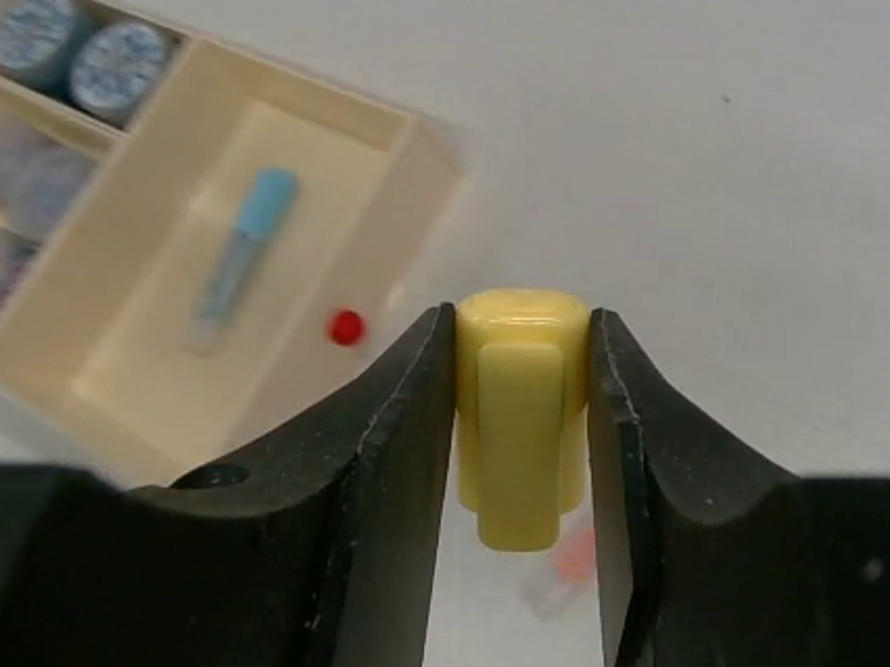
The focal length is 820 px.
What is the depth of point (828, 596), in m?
0.03
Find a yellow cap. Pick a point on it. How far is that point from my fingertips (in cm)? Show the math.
Where the fingertips would meet: at (523, 331), depth ≈ 14.9 cm
Yellow cap: at (519, 337), depth ≈ 13.2 cm
Ahead = object depth − fingertip depth = 13.2 − 14.9 = -1.7 cm
Right of the fingertips ≈ 0.0 cm
Down from the fingertips ≈ -0.1 cm
Total distance = √(ahead² + right² + down²) = √((-1.7)² + 0.0² + (-0.1)²) = 1.7 cm
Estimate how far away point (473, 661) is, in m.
0.39
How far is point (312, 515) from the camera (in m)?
0.06
